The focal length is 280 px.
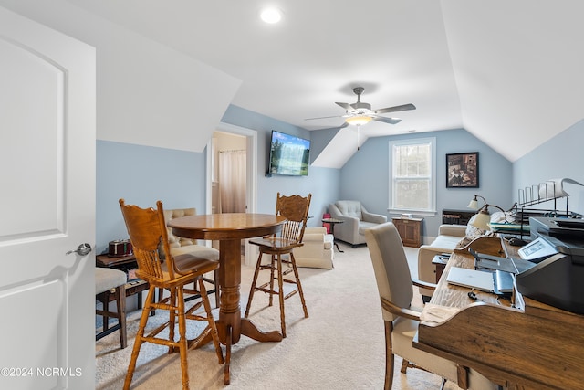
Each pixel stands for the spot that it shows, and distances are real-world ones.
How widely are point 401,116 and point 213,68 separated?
3.32 m

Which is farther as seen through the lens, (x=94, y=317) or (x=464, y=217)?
(x=464, y=217)

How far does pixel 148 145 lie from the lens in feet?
10.2

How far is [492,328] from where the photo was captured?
0.75m

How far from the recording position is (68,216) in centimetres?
147

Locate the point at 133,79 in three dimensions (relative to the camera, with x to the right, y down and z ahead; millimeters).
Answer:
(-1460, -1060, 2555)

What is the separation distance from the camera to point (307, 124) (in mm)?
5602

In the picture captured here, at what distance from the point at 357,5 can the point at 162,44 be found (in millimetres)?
1650

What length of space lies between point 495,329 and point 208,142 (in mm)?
3581

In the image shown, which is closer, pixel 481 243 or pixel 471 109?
pixel 481 243

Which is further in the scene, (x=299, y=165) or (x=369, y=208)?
(x=369, y=208)

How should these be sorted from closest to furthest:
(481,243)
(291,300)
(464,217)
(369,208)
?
(481,243) → (291,300) → (464,217) → (369,208)

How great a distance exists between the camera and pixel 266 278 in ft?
12.8

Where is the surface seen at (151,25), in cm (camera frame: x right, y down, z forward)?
(-108, -130, 212)

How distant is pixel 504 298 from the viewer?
118 cm

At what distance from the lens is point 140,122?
2.88m

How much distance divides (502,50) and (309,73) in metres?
1.74

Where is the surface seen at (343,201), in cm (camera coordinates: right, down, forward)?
(124, 15, 666)

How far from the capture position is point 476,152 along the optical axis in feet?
18.6

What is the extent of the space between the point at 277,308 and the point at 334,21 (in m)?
2.70

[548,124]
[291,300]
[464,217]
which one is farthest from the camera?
[464,217]

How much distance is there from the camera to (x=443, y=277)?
157 cm

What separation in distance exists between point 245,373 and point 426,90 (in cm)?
371
